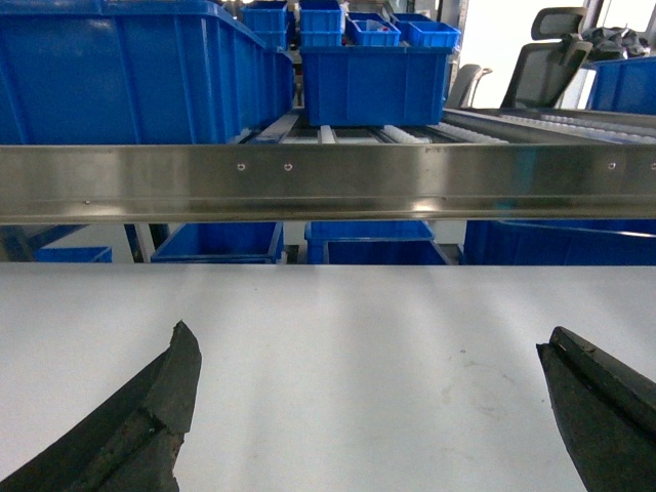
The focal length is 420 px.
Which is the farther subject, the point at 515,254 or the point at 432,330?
the point at 515,254

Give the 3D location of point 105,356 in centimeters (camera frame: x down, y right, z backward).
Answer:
(11.1, -25.3, -44.8)

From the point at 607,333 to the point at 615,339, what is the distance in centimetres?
1.1

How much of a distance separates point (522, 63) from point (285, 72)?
1511 millimetres

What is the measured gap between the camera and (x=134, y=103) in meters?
0.479

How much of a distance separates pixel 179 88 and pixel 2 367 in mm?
358

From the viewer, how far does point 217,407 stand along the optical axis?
15.29 inches

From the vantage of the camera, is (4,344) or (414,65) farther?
(414,65)

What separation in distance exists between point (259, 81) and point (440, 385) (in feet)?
2.184

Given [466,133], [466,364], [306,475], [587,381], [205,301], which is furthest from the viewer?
[466,133]

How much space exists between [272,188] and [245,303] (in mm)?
151

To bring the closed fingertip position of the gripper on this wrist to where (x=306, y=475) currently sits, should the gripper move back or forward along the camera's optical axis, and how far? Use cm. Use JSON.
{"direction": "forward", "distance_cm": 23.4}

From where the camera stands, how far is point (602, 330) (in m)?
0.495

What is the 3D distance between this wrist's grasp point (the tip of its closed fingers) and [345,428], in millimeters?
303

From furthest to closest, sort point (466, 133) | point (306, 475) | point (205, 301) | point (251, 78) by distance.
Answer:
1. point (466, 133)
2. point (251, 78)
3. point (205, 301)
4. point (306, 475)

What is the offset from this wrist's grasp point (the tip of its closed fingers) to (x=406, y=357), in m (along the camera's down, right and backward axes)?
(0.090, 0.066, -0.351)

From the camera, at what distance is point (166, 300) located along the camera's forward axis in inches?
20.86

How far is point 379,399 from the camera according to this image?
0.401 metres

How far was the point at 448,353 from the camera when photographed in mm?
458

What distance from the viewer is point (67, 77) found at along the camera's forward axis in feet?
1.531

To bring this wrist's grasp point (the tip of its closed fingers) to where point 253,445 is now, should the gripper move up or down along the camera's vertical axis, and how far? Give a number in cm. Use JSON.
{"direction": "down", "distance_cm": 14.2}

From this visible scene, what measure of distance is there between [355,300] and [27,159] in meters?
0.431

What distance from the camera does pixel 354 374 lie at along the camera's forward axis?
429 mm

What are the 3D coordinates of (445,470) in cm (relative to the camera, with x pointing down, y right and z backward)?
(17.9, 8.8, -33.9)

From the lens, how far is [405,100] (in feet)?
3.200

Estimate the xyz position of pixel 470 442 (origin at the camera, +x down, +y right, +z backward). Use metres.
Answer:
(0.165, 0.117, -0.362)

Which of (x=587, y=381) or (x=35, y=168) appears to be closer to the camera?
(x=587, y=381)
